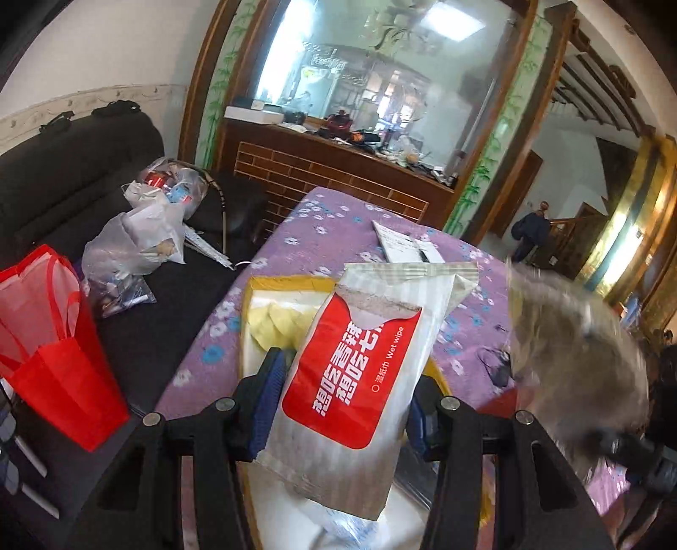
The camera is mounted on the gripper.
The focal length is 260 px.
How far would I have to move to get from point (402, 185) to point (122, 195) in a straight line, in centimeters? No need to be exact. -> The vector from point (402, 185) to point (122, 195) has a length of 119 cm.
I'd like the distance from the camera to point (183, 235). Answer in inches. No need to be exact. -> Point (183, 235) has a depth from the camera of 32 in.
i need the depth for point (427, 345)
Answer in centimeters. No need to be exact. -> From the lens, point (427, 345) is about 9 cm away.
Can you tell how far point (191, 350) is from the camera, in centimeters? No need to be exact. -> In this image, the depth of point (191, 350) is roughly 22 cm.
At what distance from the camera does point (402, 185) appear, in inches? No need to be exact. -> The z-distance from the camera to point (402, 185) is 45 in.
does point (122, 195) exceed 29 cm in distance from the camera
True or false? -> true
